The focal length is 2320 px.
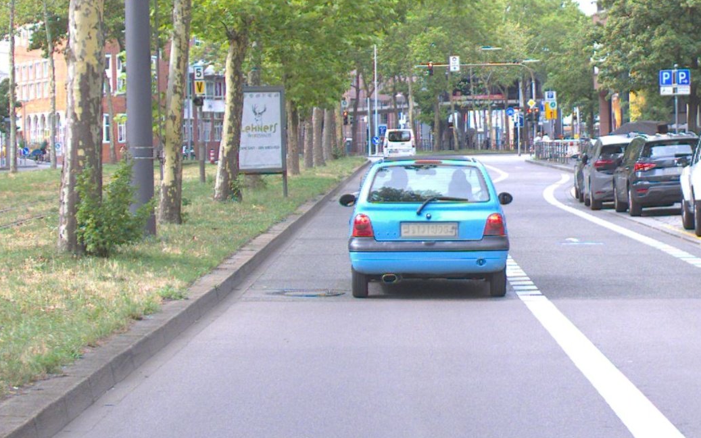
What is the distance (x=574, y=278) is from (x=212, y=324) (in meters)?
6.95

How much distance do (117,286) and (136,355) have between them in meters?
6.22

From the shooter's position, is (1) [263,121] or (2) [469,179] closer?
(2) [469,179]

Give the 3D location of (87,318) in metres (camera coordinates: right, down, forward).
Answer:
(-1.99, 0.74, 17.61)

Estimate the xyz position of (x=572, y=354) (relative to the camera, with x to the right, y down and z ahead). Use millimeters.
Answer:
(1585, 957, 16493)

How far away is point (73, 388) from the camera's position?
1284 cm

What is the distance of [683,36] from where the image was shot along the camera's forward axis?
68004mm

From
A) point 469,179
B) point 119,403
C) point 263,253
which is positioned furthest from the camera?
point 263,253

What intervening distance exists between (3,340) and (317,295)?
26.2ft

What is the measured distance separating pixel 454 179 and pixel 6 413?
1094cm

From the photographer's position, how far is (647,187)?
43.6 metres

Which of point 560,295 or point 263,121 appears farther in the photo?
point 263,121

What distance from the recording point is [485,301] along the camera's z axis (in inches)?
874

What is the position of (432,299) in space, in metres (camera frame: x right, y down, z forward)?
(0.81, 0.78, 22.81)

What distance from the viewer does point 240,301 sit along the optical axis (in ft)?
73.3

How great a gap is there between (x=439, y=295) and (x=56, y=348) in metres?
8.93

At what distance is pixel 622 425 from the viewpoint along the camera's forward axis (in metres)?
12.3

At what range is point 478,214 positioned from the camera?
871 inches

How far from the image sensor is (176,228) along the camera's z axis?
30.9 m

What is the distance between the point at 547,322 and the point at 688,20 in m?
49.5

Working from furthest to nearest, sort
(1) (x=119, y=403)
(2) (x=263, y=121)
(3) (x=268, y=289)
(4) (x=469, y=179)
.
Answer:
(2) (x=263, y=121) > (3) (x=268, y=289) > (4) (x=469, y=179) > (1) (x=119, y=403)

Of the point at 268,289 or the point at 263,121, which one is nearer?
the point at 268,289

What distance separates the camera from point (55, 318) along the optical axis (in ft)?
57.9
